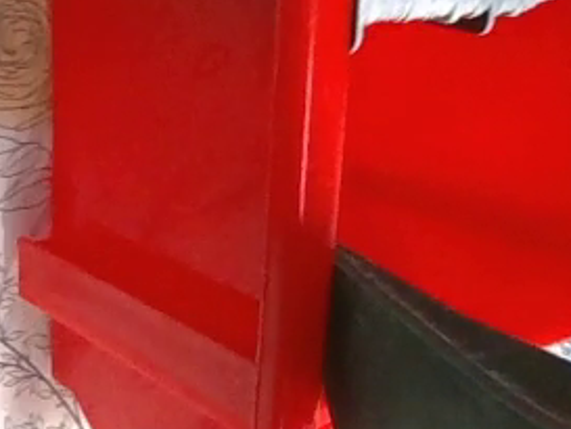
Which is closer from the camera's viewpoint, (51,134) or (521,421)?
(521,421)

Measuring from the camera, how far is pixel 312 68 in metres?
0.126

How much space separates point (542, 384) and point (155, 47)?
88mm

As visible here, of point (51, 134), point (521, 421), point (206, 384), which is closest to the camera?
point (521, 421)

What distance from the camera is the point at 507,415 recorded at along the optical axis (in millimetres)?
90

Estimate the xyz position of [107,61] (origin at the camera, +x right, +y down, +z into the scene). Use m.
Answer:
(-0.034, -0.029, 0.168)

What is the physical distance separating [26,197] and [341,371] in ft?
0.281

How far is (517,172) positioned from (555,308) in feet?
0.106

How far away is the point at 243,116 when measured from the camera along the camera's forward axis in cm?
14.2

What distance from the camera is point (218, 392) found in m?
0.150

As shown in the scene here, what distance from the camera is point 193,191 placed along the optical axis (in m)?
0.155

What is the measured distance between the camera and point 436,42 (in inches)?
9.14

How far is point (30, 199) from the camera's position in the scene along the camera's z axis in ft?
0.627

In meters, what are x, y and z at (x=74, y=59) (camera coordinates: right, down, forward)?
(-0.042, -0.031, 0.176)

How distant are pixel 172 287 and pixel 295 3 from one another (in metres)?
0.059

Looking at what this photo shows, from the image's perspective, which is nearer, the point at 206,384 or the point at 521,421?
the point at 521,421

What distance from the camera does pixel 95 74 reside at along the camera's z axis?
0.172 meters

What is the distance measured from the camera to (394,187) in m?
0.246

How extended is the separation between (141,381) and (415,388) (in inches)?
3.15

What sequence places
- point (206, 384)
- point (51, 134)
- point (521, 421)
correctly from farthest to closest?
point (51, 134)
point (206, 384)
point (521, 421)

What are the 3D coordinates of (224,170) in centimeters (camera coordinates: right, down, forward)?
(-1.0, -0.7, 14.8)

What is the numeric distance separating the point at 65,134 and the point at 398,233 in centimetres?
9.7
